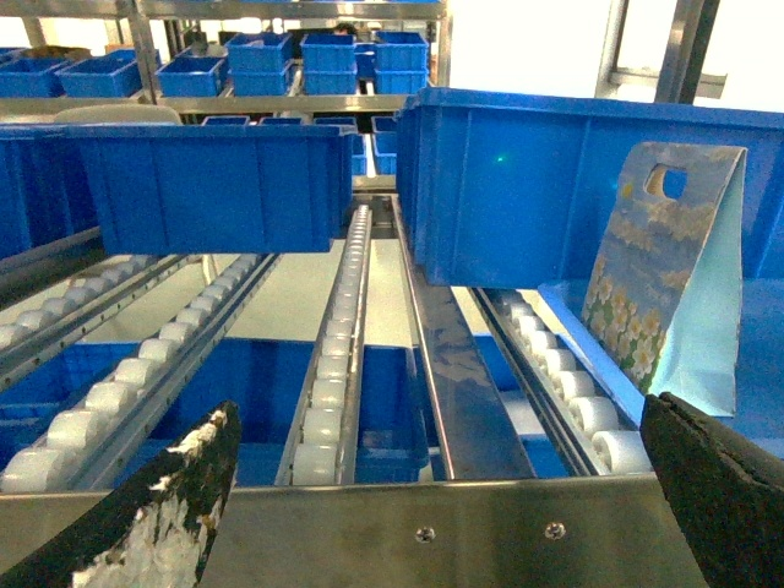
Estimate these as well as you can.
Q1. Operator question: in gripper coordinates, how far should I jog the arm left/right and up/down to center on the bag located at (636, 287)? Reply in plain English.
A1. Go 14.0 centimeters right and 8.0 centimeters down.

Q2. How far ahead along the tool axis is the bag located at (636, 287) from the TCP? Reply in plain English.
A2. 20.0 centimeters more.

